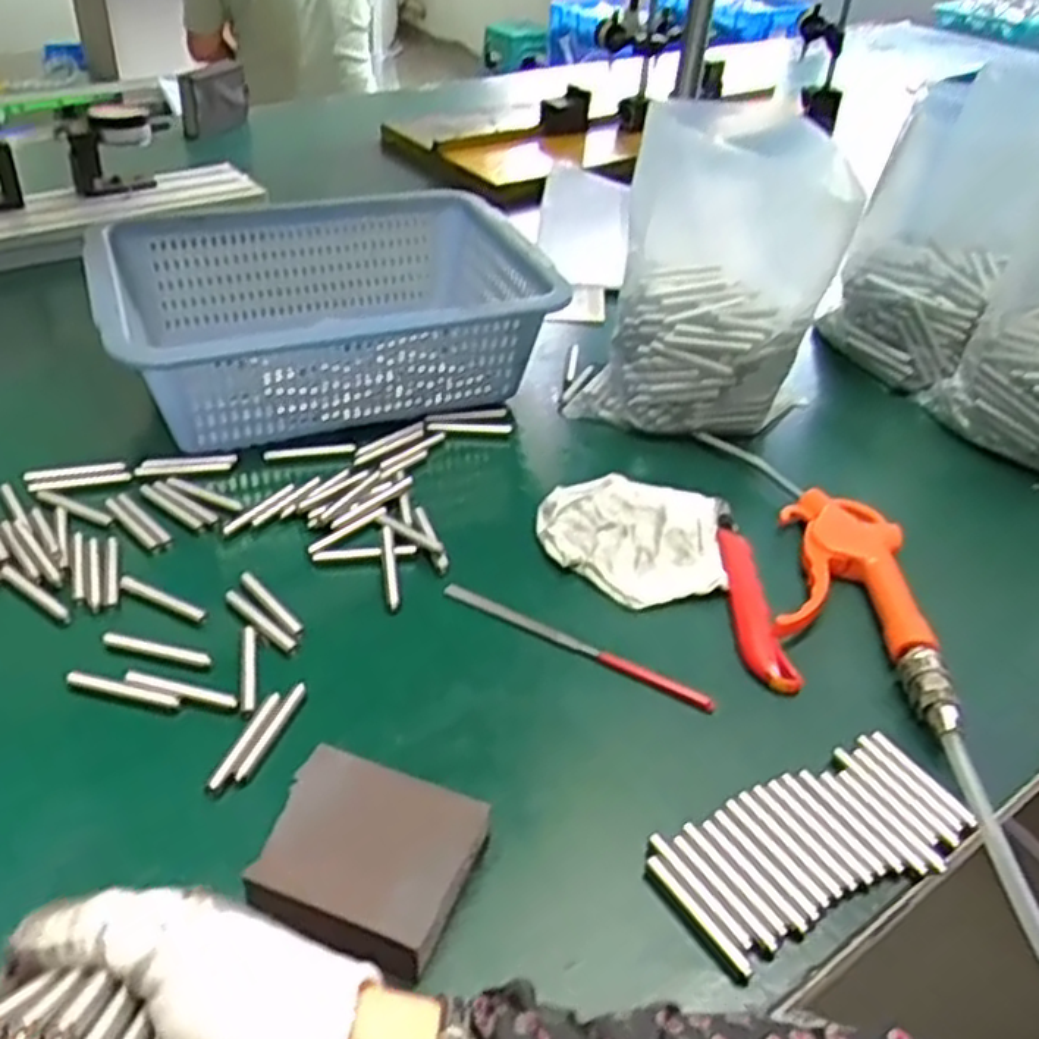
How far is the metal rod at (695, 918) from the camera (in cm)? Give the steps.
Opposite edges: (649, 857), (749, 979)
Real size: about 6.3 cm
Size in pixels = sqrt((749 - 649)^2 + (979 - 857)^2) = 158 px
Focal length: about 960 px
Depth = focal length * real size / size in pixels = 960 * 6.3 / 158 = 38.3 cm
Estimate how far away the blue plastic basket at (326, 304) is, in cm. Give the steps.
Opposite edges: (101, 344), (570, 295)
Real size: about 35.4 cm
Size in pixels = sqrt((570 - 101)^2 + (344 - 295)^2) = 472 px
Depth = focal length * real size / size in pixels = 960 * 35.4 / 472 = 72.0 cm
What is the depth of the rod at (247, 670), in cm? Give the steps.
Opposite edges: (249, 625), (247, 715)
Real size: about 4.5 cm
Size in pixels = sqrt((249 - 247)^2 + (715 - 625)^2) = 90 px
Depth = focal length * real size / size in pixels = 960 * 4.5 / 90 = 48.0 cm
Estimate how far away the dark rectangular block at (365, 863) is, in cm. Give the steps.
Opposite edges: (279, 815), (457, 902)
Real size: about 7.9 cm
Size in pixels = sqrt((457 - 279)^2 + (902 - 815)^2) = 198 px
Depth = focal length * real size / size in pixels = 960 * 7.9 / 198 = 38.3 cm
